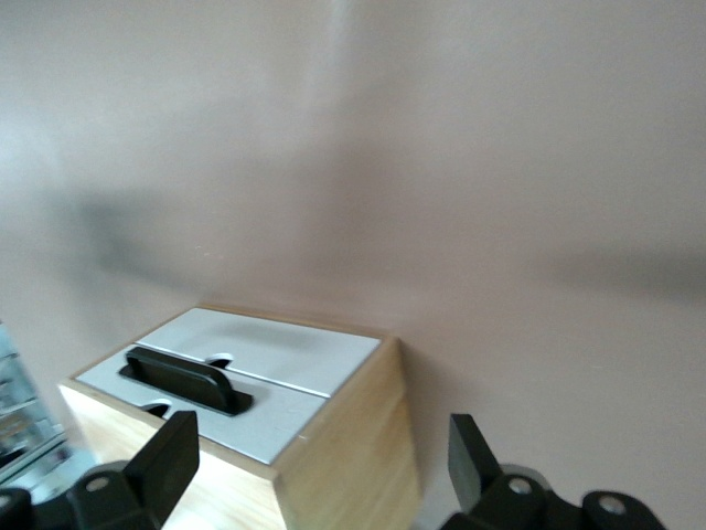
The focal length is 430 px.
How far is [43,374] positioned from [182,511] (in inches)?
44.17

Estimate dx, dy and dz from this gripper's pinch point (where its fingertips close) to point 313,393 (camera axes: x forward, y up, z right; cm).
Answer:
(22.2, -5.5, -2.7)

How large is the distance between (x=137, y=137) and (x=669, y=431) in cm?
65.8

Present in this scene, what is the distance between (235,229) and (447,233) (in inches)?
10.79

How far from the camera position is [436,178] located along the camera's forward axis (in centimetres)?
36.2

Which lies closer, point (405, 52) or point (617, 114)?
point (617, 114)

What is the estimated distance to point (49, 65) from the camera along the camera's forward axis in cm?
59.9

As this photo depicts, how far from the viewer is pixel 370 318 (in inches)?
18.41

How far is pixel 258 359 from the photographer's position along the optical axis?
45.4 centimetres

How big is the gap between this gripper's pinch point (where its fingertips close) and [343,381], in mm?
238

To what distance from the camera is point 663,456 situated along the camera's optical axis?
1.166ft

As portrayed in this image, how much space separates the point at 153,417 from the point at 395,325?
25.0cm

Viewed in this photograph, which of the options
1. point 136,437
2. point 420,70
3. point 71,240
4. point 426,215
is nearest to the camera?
point 420,70

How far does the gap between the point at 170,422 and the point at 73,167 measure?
0.699 meters

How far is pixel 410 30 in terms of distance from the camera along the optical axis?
32.4cm

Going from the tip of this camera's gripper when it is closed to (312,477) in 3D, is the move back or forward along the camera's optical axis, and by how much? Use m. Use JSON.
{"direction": "forward", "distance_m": 0.181}

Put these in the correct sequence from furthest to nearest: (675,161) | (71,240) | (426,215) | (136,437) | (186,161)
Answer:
(71,240) > (186,161) > (136,437) > (426,215) > (675,161)

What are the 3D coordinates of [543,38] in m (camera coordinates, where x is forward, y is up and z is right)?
(0.282, 0.153, 0.125)

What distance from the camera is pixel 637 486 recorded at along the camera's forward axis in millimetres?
380

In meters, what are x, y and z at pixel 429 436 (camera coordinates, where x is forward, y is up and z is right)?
(0.495, -0.198, 0.086)

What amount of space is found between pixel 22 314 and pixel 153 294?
69.1cm

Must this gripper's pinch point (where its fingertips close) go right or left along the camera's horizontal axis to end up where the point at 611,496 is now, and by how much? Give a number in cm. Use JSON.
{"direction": "right", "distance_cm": 7.0}

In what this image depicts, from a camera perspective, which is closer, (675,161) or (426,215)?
(675,161)

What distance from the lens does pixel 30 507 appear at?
101mm

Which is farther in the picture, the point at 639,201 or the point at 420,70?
the point at 420,70

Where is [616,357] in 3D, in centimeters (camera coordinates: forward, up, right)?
(34.3, -7.3, 21.1)

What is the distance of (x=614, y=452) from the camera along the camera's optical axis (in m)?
0.378
